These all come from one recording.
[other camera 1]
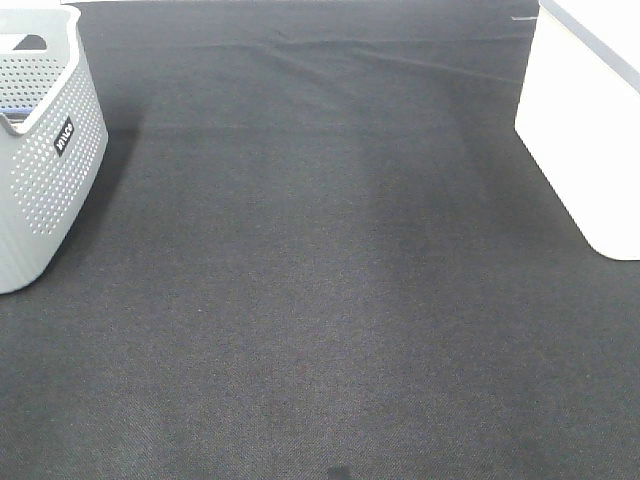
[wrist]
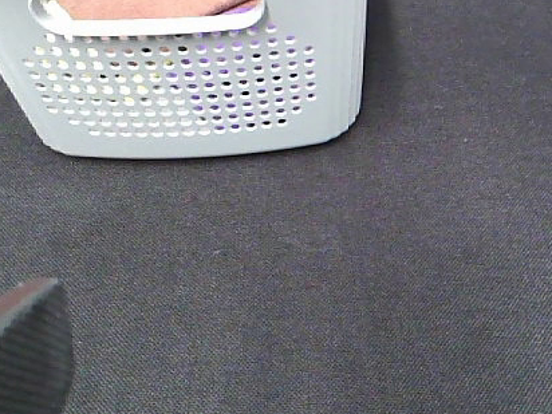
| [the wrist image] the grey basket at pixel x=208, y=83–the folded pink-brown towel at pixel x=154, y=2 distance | 57 mm |
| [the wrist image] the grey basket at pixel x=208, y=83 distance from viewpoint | 380 mm |
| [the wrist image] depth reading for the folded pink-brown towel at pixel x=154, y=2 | 342 mm |
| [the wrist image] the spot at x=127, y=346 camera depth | 377 mm |
